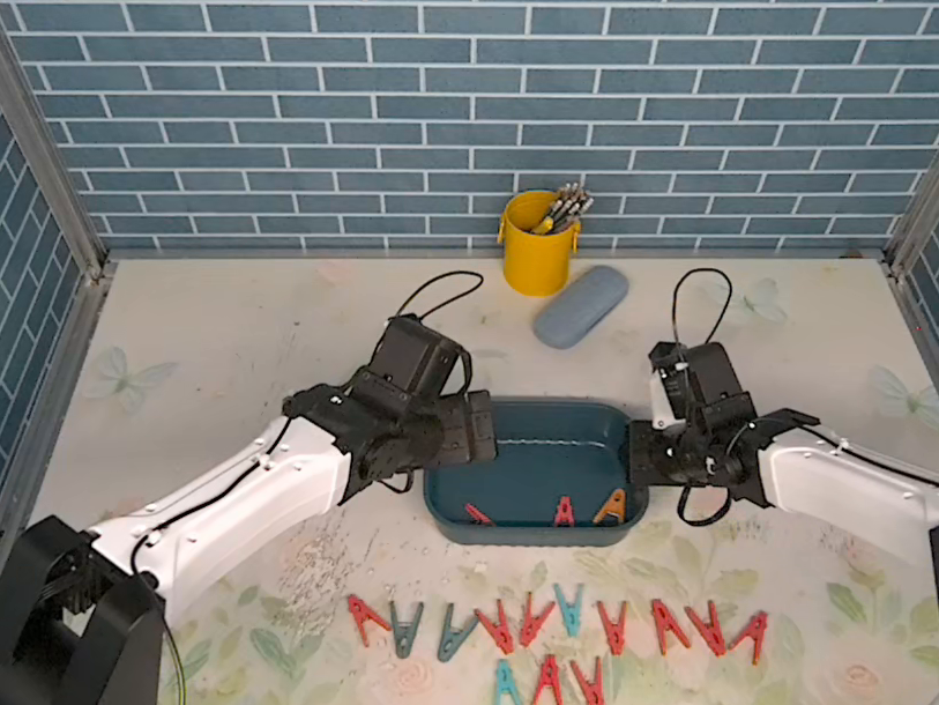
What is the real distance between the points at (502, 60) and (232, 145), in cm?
37.6
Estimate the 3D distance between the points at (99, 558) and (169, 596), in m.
0.043
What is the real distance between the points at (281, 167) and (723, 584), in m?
0.764
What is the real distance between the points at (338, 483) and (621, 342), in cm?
62.1
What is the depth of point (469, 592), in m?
0.913
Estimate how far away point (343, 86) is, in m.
1.057
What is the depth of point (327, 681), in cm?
85.4
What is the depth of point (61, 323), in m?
1.202
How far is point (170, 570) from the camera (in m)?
0.470
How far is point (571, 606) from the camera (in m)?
0.903
